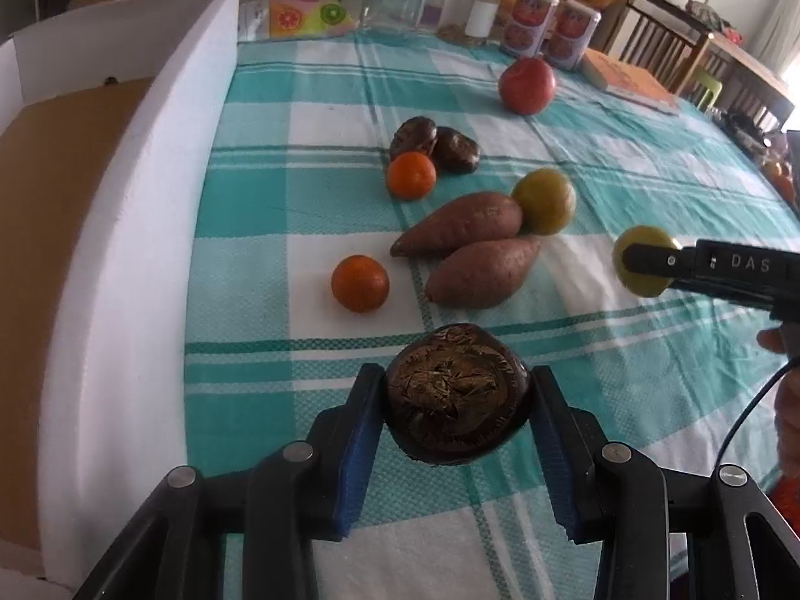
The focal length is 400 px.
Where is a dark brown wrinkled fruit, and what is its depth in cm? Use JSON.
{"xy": [456, 401], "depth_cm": 9.6}
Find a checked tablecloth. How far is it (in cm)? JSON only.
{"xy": [623, 361], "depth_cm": 25.0}
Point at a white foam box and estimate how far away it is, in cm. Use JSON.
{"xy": [151, 205], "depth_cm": 13.6}
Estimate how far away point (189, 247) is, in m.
0.21
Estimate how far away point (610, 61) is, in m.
0.67
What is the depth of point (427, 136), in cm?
29.4
